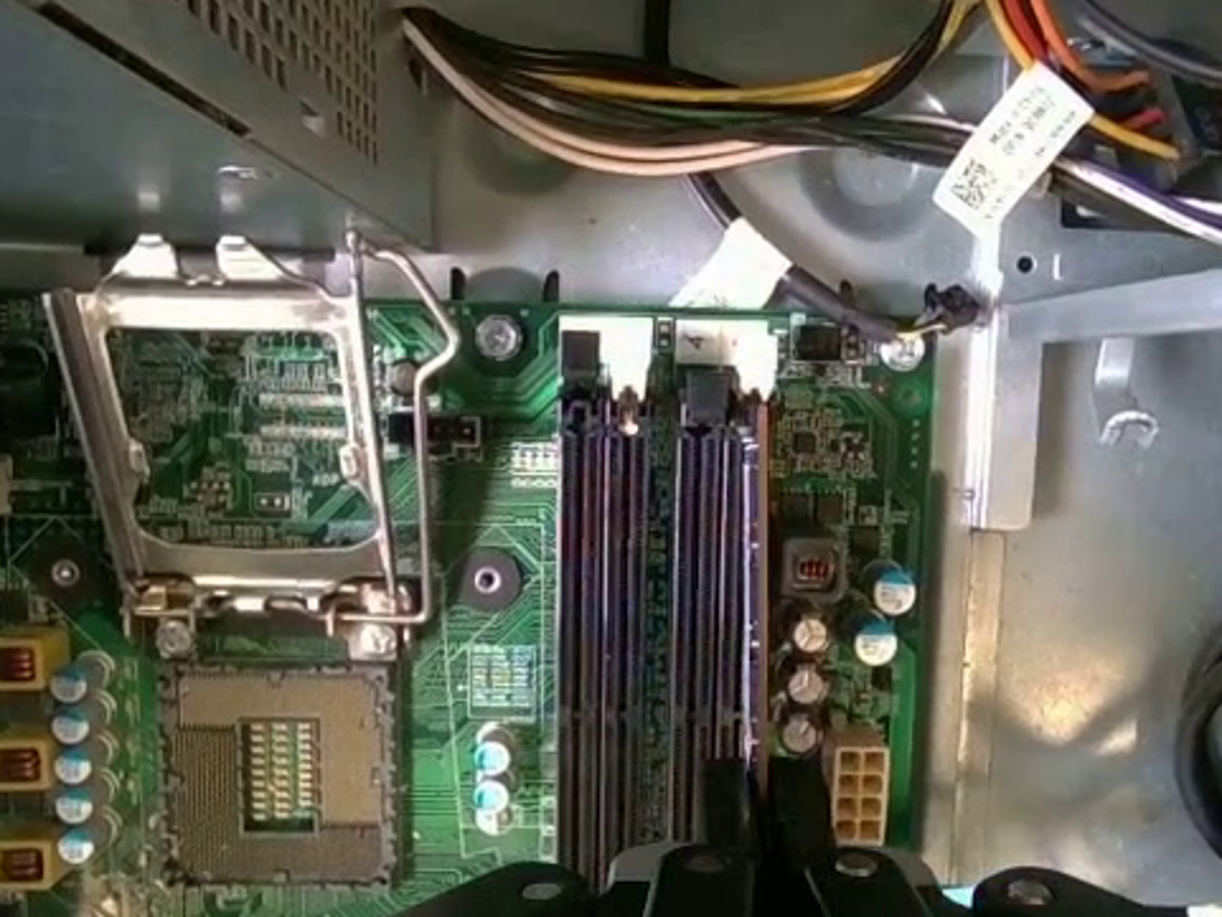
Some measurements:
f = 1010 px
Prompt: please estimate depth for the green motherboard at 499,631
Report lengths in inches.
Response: Approximately 7.2 inches.

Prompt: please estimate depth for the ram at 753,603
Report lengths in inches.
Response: Approximately 6.9 inches.

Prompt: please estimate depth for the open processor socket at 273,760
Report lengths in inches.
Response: Approximately 7.2 inches.

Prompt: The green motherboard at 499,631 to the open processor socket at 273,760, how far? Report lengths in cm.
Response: Approximately 4.8 centimeters.

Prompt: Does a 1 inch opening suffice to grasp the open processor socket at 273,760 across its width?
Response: No.

